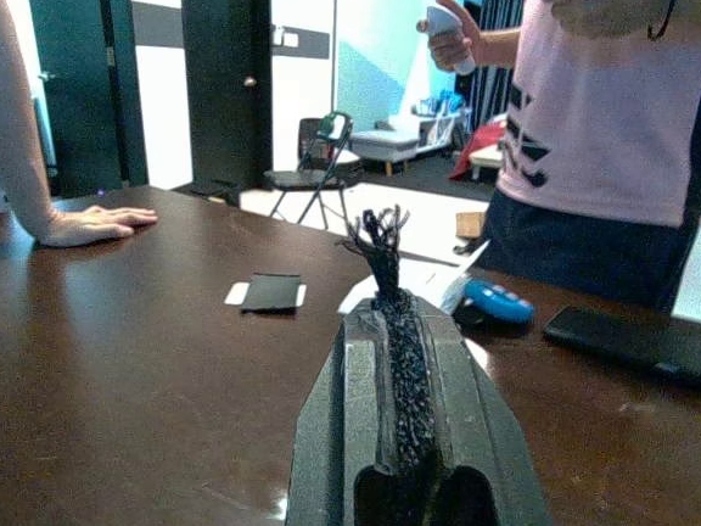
1. Is the spot at x=286, y=380 in front of the spot at x=623, y=61, as seen from the camera?
Yep.
2. How far away from the viewer does the spot at x=93, y=234 sit? No need to be exact. Answer in a sentence.
The spot at x=93, y=234 sits about 66 centimetres away.
3. Order the spot at x=593, y=224 and the spot at x=112, y=403 by distance to the camera: which is closest? Answer in a sentence.
The spot at x=112, y=403 is closer.
4. Tell me the distance from the viewpoint to the spot at x=60, y=248. No need to be exact. Answer in a sentence.
Its depth is about 64 centimetres.
5. Quick one: depth of the spot at x=152, y=420? No need to be exact. Tell me briefly.
Depth: 33 centimetres.
6. Estimate the true distance between the spot at x=623, y=61 and the spot at x=286, y=380. No need to be exact. Answer in a sentence.
I get 50 centimetres.
7. The spot at x=152, y=420 from the spot at x=60, y=248, distance? No need to be exact. Tell me briefly.
42 centimetres or so.
